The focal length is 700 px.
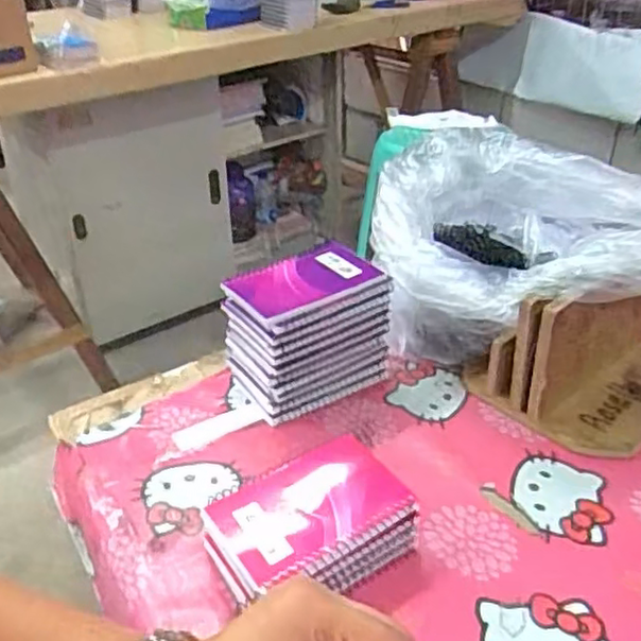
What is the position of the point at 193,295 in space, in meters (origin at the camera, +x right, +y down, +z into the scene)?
(-0.377, -0.077, 2.051)

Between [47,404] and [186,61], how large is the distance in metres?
0.883

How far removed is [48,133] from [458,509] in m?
1.400

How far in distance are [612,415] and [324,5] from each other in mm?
1470

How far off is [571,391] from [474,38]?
1.763 meters

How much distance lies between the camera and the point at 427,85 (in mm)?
2385

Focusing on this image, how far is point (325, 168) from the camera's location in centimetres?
223.4

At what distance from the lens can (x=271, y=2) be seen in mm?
1614

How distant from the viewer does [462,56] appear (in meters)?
2.206

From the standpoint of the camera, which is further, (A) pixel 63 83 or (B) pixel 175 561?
(A) pixel 63 83

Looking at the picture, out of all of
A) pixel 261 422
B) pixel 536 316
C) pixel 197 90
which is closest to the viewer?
pixel 536 316

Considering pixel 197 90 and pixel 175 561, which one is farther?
pixel 197 90

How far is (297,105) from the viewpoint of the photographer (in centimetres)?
206.3

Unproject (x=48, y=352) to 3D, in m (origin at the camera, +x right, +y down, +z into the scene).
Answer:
(-0.637, 0.074, 1.614)

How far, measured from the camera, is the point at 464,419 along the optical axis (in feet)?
2.132

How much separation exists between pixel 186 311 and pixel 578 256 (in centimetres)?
156.7

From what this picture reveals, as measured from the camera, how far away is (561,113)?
202.1 centimetres

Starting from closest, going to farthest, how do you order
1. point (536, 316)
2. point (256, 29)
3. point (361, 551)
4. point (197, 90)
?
point (361, 551) → point (536, 316) → point (256, 29) → point (197, 90)

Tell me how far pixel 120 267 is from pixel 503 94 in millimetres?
1319

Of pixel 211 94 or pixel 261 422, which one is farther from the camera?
pixel 211 94

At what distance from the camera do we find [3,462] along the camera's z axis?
1.656 meters

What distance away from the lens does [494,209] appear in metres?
0.804

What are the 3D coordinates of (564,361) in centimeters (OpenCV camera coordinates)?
(21.2, 3.4, 62.4)
